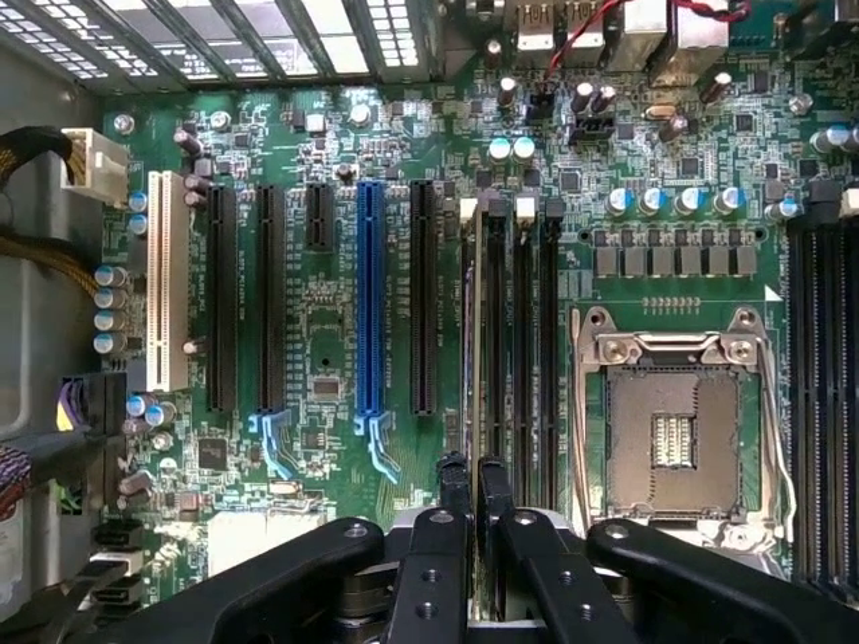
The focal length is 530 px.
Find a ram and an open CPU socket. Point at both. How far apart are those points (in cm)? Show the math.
Ram: at (471, 336), depth ≈ 19.8 cm
Open CPU socket: at (671, 435), depth ≈ 20.1 cm
Difference across the image ≈ 8.6 cm
Depth difference = 20.1 − 19.8 = 0.3 cm
Total distance = √(difference across the image² + depth difference²) = √(8.6² + 0.3²) = 8.6 cm
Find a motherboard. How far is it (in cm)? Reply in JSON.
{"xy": [322, 348], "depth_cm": 21.3}
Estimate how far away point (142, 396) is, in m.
0.211
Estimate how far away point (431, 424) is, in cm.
20.9
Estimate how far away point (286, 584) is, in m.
0.085
